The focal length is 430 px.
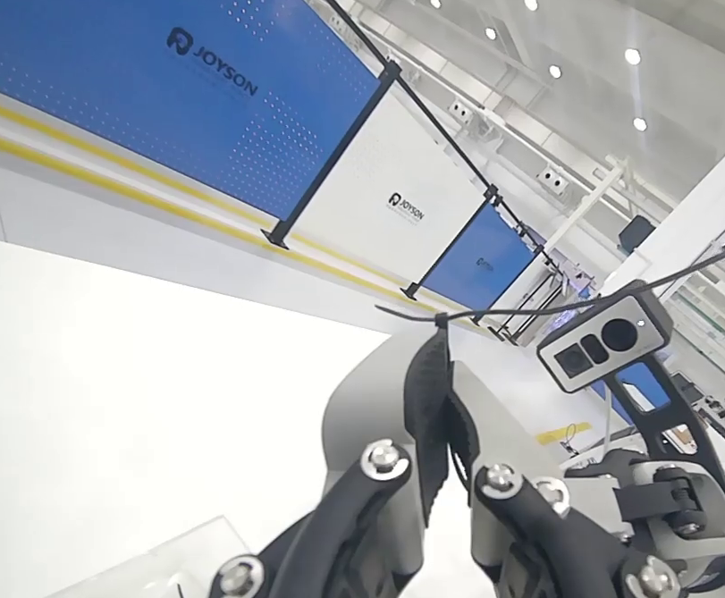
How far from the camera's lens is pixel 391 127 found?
2733 mm

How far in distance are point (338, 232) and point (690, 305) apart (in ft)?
13.862

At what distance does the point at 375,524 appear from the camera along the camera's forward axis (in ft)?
0.260

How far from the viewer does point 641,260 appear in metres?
2.989

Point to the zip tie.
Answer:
[543, 311]

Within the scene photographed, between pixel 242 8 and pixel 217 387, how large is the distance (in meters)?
2.073

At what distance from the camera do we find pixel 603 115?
189.49 inches

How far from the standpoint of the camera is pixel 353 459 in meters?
0.097

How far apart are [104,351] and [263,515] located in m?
0.171

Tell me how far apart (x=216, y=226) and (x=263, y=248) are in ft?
0.985

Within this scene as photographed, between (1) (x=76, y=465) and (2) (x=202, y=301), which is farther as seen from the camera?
(2) (x=202, y=301)

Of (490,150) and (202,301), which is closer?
(202,301)

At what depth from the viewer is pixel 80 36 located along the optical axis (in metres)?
1.795

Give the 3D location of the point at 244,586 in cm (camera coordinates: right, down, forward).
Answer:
(-2.0, 4.8, 6.9)

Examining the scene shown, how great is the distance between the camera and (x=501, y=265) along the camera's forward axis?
4.218 meters

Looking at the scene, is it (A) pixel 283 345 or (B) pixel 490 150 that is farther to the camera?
(B) pixel 490 150

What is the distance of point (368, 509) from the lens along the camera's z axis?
0.079 metres

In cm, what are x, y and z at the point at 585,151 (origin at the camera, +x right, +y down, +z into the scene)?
(264.9, -179.1, 499.5)
